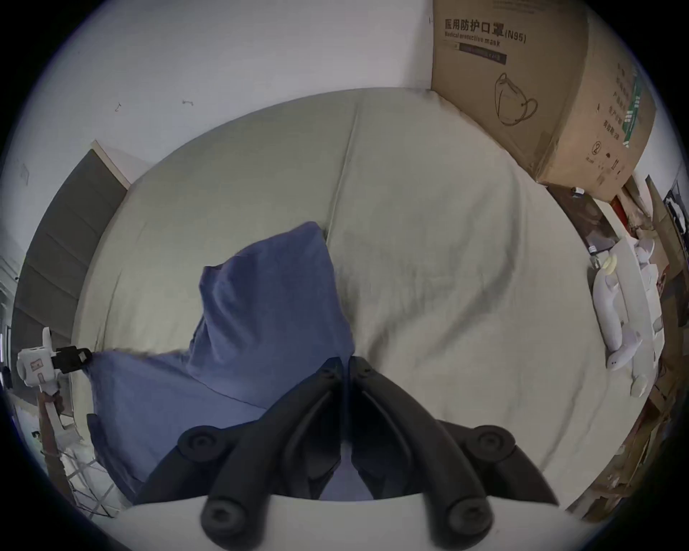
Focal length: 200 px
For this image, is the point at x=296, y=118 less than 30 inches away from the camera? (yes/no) Yes
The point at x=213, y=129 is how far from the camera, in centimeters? Approximately 54.4 centimeters
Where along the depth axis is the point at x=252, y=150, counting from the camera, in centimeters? Approximately 36.1 centimeters
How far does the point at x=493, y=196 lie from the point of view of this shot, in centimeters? Approximately 23.5 centimeters
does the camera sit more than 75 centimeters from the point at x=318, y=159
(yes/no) No
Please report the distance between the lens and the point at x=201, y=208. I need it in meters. Approximately 0.296 meters
